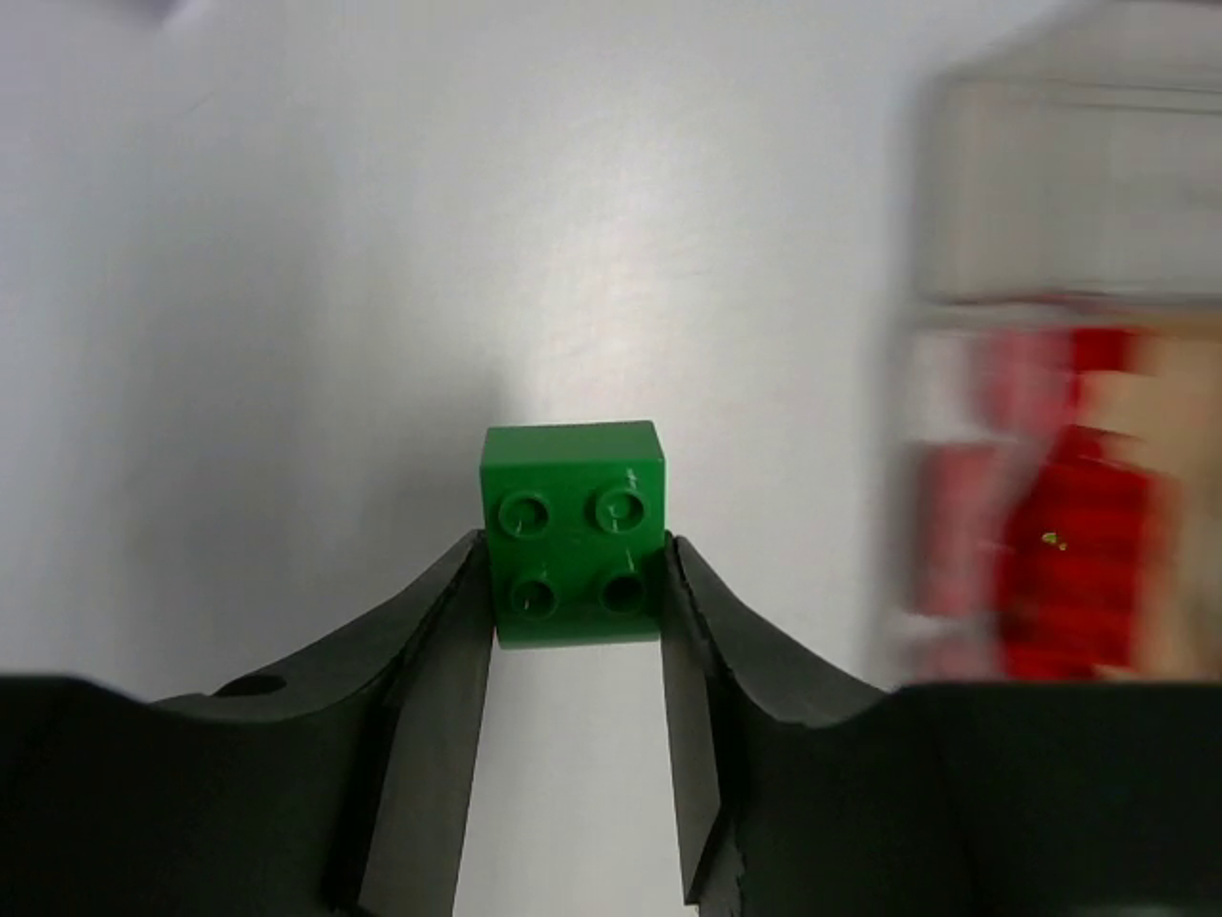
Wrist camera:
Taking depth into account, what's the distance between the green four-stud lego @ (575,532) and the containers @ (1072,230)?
~23.6 cm
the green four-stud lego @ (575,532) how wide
~3.2 cm
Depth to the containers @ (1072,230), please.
~26.5 cm
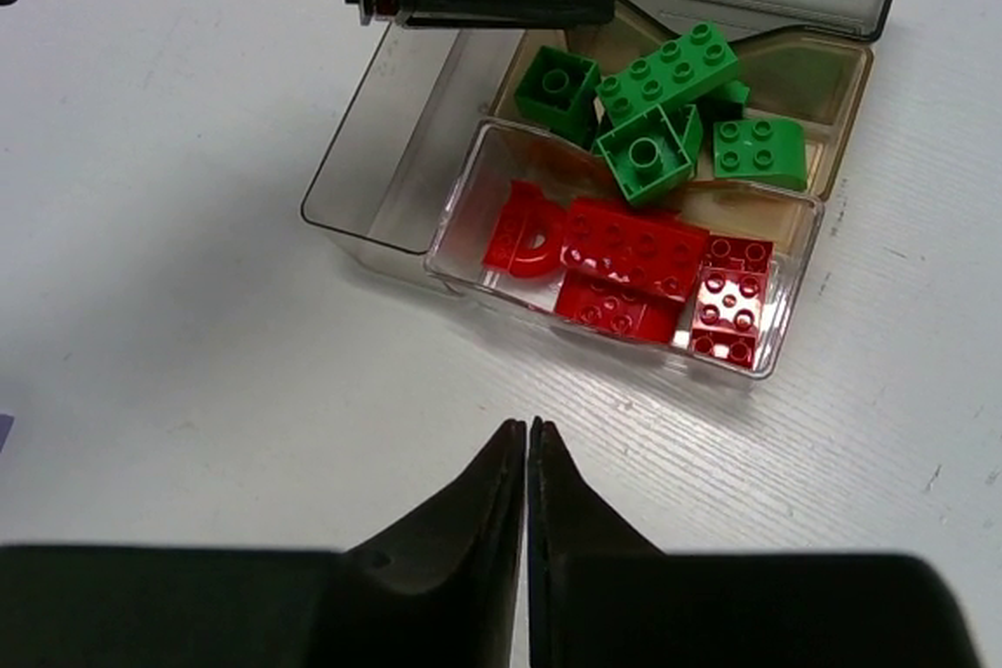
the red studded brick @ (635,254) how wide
~3.3 cm
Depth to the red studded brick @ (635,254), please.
~31.1 cm
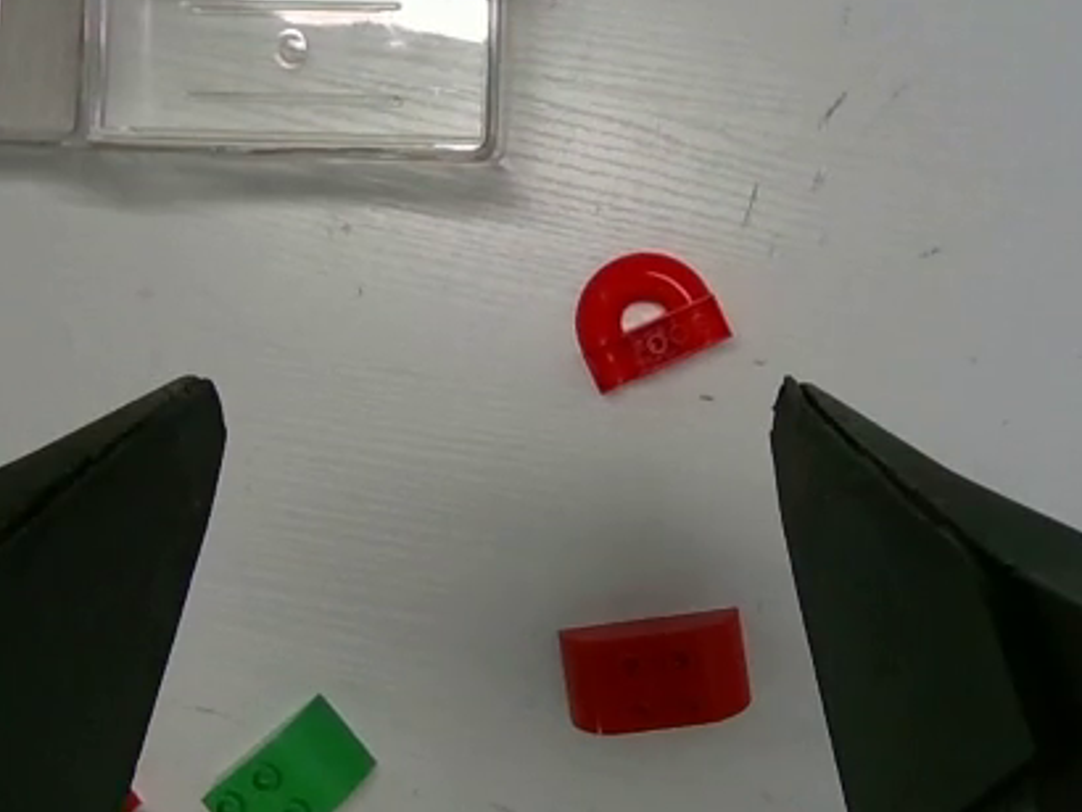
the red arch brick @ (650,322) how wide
~4.8 cm
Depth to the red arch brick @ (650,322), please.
~35.0 cm
